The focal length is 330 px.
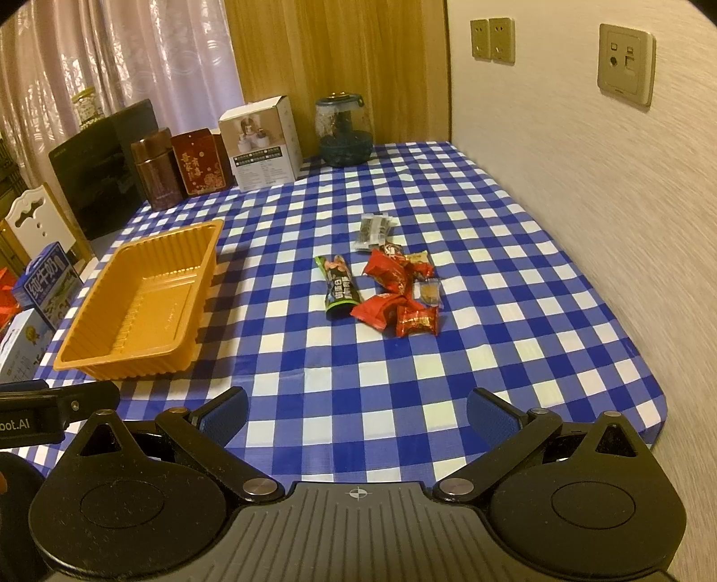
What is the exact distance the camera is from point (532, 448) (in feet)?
0.216

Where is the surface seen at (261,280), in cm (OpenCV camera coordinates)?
(-13.5, -4.2, 45.5)

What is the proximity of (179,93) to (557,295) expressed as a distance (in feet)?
5.783

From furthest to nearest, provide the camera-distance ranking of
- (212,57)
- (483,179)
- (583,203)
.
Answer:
(212,57) > (483,179) > (583,203)

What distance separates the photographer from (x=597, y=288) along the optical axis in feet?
1.185

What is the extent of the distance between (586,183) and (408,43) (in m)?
0.565

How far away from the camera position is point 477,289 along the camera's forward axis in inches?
15.40

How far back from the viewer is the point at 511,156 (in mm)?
520

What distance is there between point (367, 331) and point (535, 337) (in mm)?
186

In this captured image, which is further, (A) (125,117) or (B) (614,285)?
(A) (125,117)

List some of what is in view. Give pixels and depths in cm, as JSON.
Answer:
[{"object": "tray", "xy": [139, 300], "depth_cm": 46.0}, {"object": "snacks", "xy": [386, 278], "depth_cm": 38.5}]

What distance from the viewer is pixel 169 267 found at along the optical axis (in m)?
0.499

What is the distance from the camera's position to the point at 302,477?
0.255 metres

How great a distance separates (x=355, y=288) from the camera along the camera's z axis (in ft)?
1.315

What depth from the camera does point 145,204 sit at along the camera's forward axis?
75.9cm

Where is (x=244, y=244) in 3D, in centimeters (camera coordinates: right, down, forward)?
(-18.9, -11.0, 53.4)

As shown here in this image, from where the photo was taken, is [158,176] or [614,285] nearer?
[614,285]

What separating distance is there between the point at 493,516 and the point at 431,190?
0.613m
